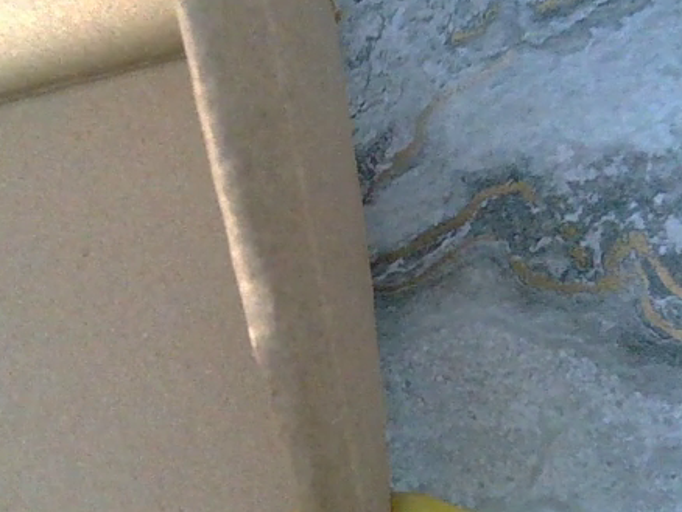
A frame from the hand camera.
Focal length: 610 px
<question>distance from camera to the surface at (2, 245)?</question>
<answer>12.4 cm</answer>
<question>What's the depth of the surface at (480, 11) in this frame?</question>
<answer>10.2 cm</answer>
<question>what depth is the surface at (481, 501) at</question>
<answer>10.7 cm</answer>
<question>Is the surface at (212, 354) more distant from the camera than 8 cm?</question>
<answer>yep</answer>
